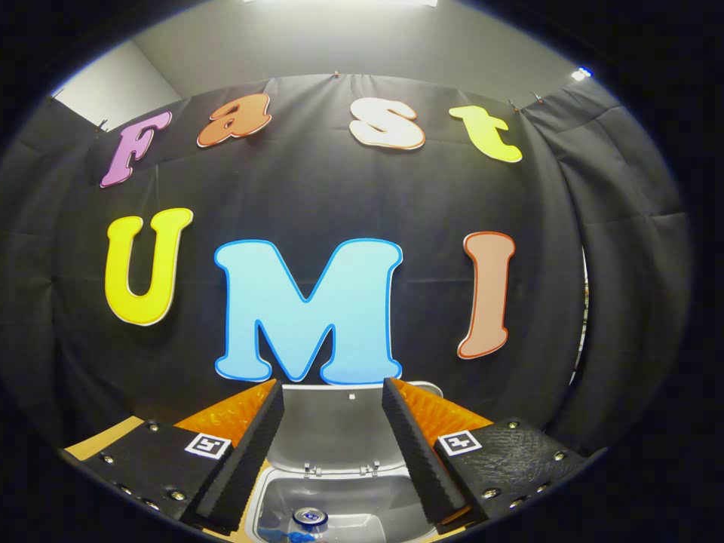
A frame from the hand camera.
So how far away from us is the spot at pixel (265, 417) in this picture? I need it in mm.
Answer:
92 millimeters
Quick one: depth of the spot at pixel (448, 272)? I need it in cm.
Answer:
44.0 centimeters
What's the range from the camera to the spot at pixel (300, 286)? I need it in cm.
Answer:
39.5 centimeters
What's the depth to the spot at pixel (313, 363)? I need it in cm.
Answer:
37.9 centimeters
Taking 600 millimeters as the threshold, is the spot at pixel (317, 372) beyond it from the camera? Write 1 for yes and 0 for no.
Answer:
0
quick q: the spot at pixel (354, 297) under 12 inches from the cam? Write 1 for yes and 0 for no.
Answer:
0
